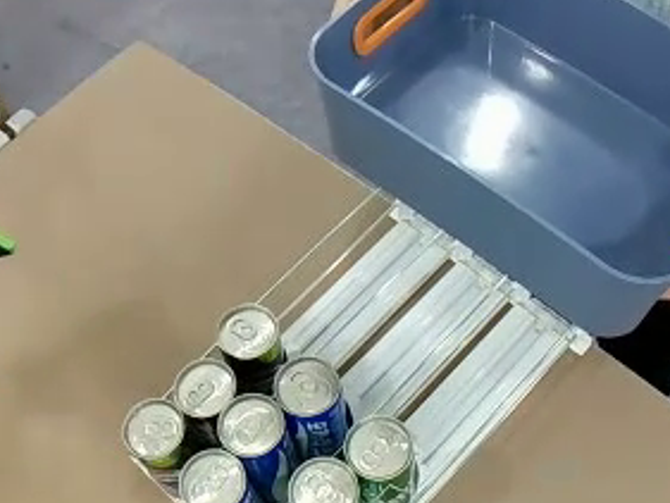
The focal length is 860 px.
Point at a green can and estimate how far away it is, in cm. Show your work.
Location: (380, 451)
Endpoints: (358, 475), (416, 458)
Span in the image = √((416 − 358)² + (475 − 458)²) = 60 px
Real span ≈ 4.4 cm
Distance from the camera = focal length × real span ÷ span in the image = 860 × 4.4 ÷ 60 = 63.1 cm
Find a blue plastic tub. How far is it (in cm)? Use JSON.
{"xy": [501, 94], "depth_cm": 65.4}
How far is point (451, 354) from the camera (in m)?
0.81
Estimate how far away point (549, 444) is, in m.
0.77
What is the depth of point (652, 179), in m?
0.61
